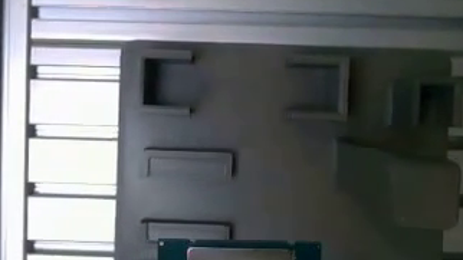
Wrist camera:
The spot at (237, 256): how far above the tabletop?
It's 8.7 in up.
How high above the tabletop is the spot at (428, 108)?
It's 0.8 in up.
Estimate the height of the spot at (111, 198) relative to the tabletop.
It's 0.0 in up.
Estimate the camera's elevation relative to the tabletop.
The camera is at 15.0 in.
